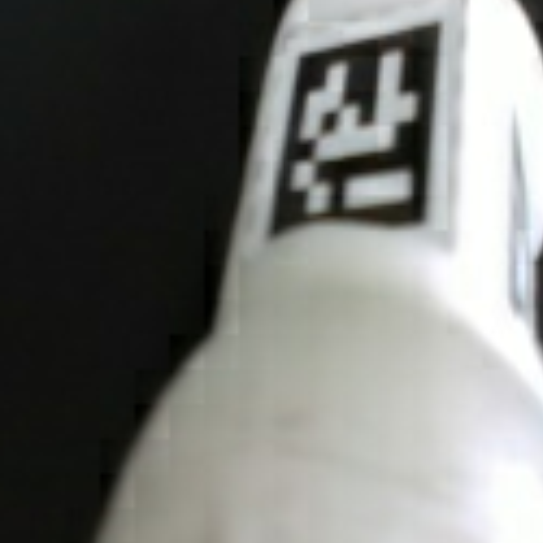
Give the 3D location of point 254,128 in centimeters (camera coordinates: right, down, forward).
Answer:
(-0.3, -1.6, 13.3)

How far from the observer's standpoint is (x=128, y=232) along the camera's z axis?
0.415 ft

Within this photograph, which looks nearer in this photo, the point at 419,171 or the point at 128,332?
the point at 419,171

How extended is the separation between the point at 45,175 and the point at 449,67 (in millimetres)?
79

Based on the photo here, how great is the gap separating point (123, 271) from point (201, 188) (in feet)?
0.055

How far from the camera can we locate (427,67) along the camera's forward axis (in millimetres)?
84

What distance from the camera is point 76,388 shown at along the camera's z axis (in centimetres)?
11.8

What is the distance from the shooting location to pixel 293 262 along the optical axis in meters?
0.072

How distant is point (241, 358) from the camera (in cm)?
6.2

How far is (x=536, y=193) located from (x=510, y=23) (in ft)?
0.050

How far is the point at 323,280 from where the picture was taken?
68mm

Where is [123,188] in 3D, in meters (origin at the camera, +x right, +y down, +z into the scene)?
(-0.027, -0.009, 0.129)

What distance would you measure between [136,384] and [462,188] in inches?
2.49

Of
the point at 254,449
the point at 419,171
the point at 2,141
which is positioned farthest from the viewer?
the point at 2,141

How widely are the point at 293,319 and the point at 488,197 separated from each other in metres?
0.027

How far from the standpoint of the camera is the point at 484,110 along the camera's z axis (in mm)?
82

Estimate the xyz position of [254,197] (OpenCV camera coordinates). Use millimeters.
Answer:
(-2, -5, 86)

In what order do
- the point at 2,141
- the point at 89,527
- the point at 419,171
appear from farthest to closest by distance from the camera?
the point at 2,141 > the point at 89,527 > the point at 419,171

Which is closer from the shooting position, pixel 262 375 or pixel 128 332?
pixel 262 375

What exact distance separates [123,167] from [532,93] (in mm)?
74

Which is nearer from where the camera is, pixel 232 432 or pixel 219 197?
pixel 232 432

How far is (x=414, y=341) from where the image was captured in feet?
0.197

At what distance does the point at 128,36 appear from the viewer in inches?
5.46
